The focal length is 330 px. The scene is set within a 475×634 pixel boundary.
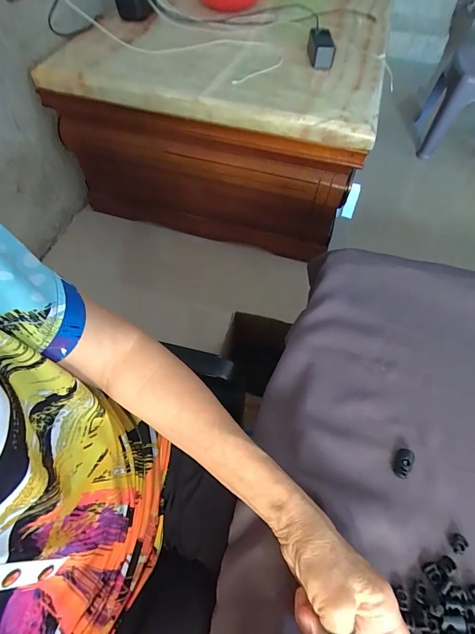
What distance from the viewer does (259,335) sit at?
824 mm

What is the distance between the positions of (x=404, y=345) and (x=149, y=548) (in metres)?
0.361

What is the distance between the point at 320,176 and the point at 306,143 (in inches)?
4.20

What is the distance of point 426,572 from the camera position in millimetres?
293

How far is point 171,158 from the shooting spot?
1.008 meters

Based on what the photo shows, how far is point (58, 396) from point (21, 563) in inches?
4.19

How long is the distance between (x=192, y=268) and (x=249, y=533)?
1.187 meters

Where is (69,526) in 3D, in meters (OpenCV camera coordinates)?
(-0.132, 0.164, 0.268)

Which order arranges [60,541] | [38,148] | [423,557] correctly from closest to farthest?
[60,541] → [423,557] → [38,148]

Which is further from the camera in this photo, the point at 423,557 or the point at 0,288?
the point at 423,557

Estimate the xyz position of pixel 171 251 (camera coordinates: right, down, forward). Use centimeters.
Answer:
(-27.5, -27.5, 138.4)

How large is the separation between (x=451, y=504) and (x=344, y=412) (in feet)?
0.405

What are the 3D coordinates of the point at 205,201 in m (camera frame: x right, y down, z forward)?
(-0.109, -0.398, 1.132)

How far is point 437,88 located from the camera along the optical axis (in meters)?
1.627

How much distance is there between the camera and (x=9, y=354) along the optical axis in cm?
21.5

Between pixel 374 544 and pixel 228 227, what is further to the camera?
pixel 228 227

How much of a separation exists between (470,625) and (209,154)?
1022 mm

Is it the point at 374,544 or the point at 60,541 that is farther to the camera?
the point at 374,544

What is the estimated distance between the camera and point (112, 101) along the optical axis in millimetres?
904

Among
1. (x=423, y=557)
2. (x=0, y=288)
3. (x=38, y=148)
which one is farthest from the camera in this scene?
(x=38, y=148)

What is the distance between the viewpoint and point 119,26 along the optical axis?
1.193m

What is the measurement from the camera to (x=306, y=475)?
33.1cm

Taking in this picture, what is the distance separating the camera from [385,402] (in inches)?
14.78
